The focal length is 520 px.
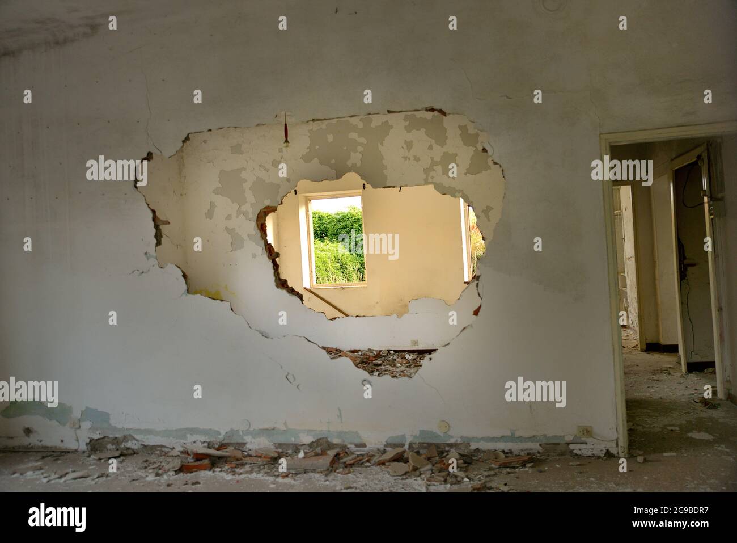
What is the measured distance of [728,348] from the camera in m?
4.43

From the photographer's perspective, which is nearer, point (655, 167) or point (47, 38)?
point (47, 38)

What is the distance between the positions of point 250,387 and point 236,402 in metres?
0.16

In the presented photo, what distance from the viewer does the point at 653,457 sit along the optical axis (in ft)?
11.2

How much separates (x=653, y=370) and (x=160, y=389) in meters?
5.16

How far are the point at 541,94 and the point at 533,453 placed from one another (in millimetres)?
2418

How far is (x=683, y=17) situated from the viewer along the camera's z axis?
10.9 ft

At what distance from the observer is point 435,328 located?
5.98m

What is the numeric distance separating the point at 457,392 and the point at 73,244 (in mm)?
3179

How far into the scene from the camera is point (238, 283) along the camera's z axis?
5.18 m

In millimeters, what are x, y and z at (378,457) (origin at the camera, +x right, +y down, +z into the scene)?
(69, 1286, 3598)

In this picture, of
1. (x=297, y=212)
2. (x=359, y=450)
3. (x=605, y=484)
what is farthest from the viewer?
(x=297, y=212)

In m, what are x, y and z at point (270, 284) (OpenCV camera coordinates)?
(-0.84, 0.11, 4.41)

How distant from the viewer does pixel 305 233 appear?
786 cm

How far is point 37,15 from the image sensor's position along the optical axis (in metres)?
3.84

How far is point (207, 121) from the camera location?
12.9ft

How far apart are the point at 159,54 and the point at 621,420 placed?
4251 mm

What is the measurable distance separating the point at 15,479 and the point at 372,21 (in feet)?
13.4

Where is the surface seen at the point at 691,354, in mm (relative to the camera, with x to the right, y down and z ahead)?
(3492, 900, 5598)

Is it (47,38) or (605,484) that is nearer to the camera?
(605,484)

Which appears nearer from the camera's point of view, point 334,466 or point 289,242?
point 334,466

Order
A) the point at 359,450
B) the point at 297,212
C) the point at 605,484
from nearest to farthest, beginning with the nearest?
1. the point at 605,484
2. the point at 359,450
3. the point at 297,212

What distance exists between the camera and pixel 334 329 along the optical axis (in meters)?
5.77
